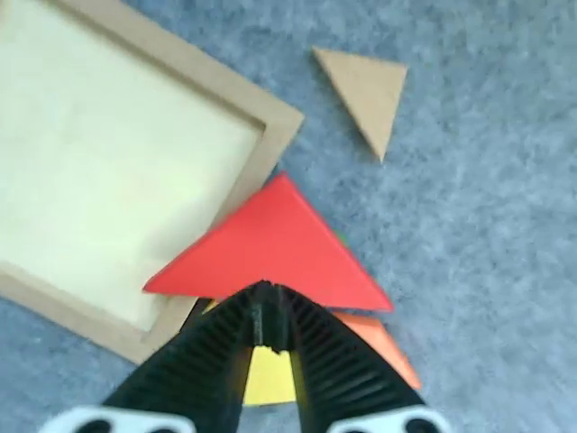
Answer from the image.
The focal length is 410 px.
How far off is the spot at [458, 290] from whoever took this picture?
roughly 0.168 m
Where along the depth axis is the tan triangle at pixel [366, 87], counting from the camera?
roughly 0.139 m
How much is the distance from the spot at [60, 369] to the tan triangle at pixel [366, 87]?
roughly 0.173 m
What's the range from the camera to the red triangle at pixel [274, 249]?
roughly 0.147 m
